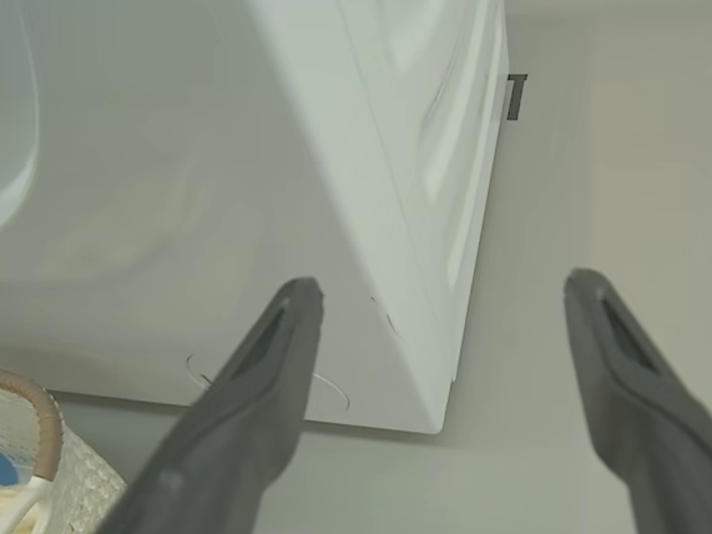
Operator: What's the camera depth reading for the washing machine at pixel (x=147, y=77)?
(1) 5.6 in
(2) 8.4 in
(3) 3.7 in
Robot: (2) 8.4 in
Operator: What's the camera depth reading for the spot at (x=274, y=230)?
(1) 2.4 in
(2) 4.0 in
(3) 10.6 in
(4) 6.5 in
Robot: (3) 10.6 in
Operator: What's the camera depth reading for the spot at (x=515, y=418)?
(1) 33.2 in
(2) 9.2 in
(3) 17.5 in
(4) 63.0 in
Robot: (3) 17.5 in
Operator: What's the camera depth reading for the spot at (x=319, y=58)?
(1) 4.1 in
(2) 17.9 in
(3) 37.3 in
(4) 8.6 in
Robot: (4) 8.6 in
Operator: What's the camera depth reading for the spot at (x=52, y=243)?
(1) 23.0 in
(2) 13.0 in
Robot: (2) 13.0 in
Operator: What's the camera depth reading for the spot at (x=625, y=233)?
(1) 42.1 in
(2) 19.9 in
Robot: (2) 19.9 in
